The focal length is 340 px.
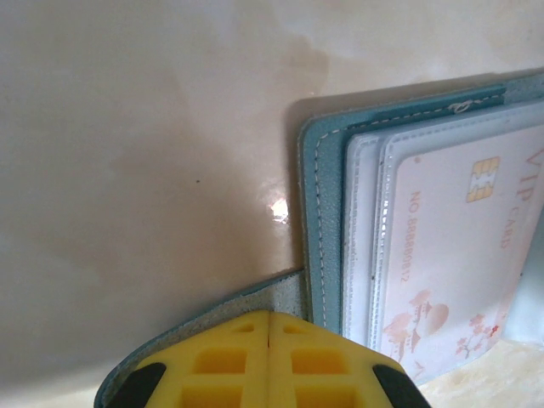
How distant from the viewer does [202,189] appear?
2.85 inches

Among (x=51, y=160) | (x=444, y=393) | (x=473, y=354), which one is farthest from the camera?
(x=444, y=393)

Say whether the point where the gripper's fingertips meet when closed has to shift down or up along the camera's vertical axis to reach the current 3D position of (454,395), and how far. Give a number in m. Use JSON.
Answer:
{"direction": "down", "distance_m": 0.054}

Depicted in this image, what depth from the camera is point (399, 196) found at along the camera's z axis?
0.079 m

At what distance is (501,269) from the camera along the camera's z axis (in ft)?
0.344

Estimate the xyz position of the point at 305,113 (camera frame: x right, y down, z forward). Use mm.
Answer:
(9, -20, 73)

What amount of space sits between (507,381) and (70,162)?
0.216 m

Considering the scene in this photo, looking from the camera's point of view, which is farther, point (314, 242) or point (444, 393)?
point (444, 393)

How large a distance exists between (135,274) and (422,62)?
0.269 feet

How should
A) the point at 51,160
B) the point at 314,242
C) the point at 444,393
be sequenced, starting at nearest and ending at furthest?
the point at 51,160, the point at 314,242, the point at 444,393

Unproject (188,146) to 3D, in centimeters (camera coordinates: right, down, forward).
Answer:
(-1.6, -1.2, 6.8)

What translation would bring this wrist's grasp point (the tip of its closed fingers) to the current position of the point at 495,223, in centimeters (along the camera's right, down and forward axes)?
(6.5, -3.0, 0.1)

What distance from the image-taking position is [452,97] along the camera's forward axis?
0.266 ft

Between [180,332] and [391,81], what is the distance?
7.9cm

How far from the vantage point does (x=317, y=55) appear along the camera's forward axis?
2.70 inches

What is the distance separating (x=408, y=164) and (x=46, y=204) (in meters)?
0.076

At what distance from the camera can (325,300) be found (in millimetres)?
89

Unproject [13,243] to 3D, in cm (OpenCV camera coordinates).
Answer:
(-4.9, 0.7, 6.4)

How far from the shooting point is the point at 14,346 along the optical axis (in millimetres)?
73

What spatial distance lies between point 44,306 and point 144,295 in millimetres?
20

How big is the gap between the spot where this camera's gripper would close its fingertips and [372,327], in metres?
0.030

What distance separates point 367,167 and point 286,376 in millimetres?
46

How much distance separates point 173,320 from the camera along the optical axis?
84mm

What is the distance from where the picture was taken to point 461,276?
9.9 centimetres

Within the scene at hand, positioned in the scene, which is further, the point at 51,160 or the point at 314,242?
the point at 314,242

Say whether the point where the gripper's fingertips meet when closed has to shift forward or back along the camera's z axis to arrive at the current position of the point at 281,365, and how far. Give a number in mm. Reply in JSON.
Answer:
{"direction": "back", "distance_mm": 29}

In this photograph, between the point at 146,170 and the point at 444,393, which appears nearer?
the point at 146,170
